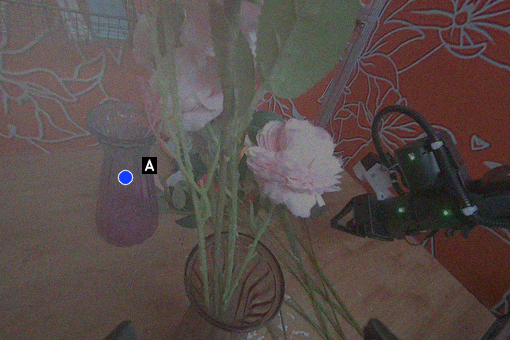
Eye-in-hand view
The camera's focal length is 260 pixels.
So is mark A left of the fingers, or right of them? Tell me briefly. Mark A? left.
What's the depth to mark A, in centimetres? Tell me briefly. Depth: 39.3 cm.
